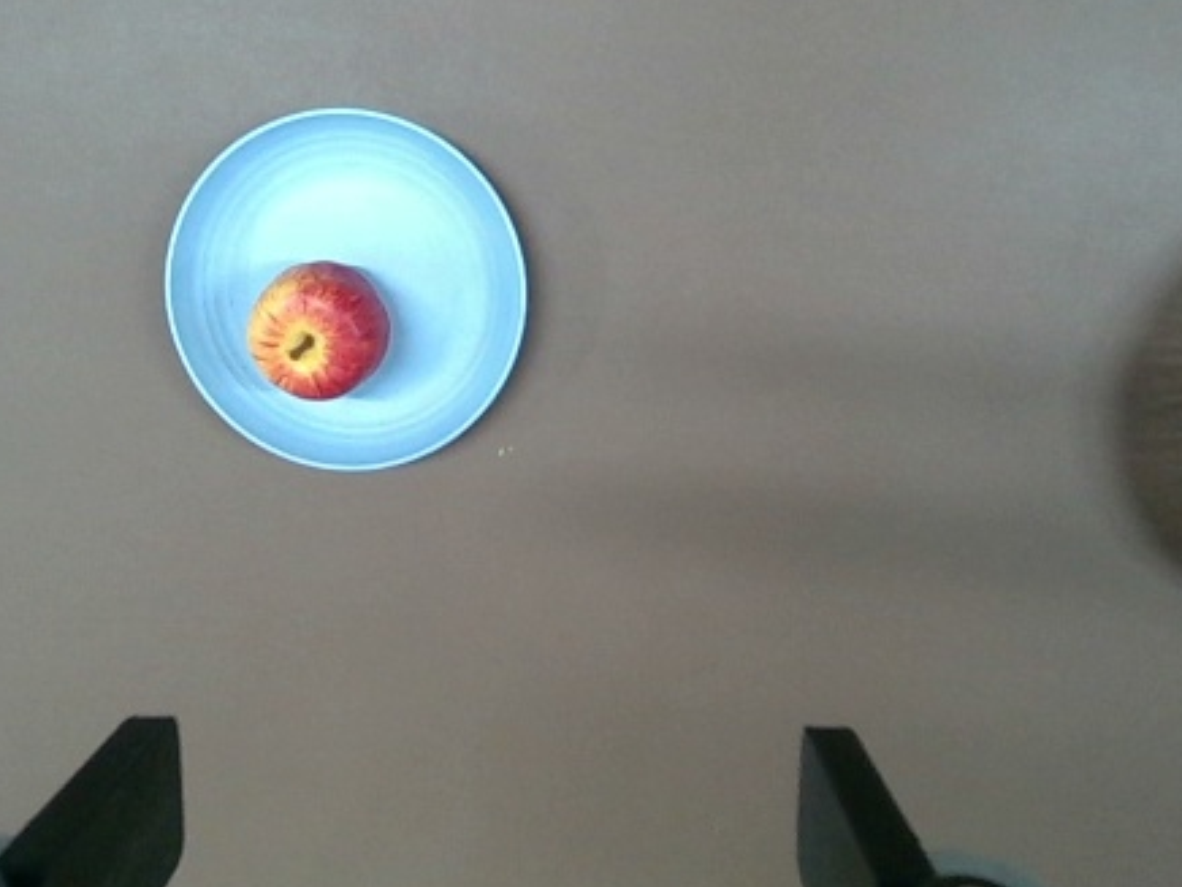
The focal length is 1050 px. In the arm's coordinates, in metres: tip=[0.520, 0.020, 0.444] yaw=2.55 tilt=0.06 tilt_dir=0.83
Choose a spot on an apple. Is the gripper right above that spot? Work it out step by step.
Apple: pixel (318, 321)
Where the gripper would land: (548, 382)
Error right in the picture ≈ -0.116 m
Error up in the picture ≈ 0.044 m
Picture right, in the arm's axes = (cos(yaw), sin(yaw)) = (cos(2.55), sin(2.55)) = (-0.830, 0.558)
Picture up, in the arm's axes = (-sin(yaw), cos(yaw)) = (-0.558, -0.830)
Move = error right × picture right + error up × picture up = -0.116 × (-0.830, 0.558) + 0.044 × (-0.558, -0.830) = (0.072, -0.101) m
New position = tip + move = (0.520, 0.020) + (0.072, -0.101) = (0.592, -0.081) m
Distance to move = √(0.072² + (-0.101)²) = 0.124 m
Lined up (within 0.02 m)? 0.124 ≥ 0.02, so no
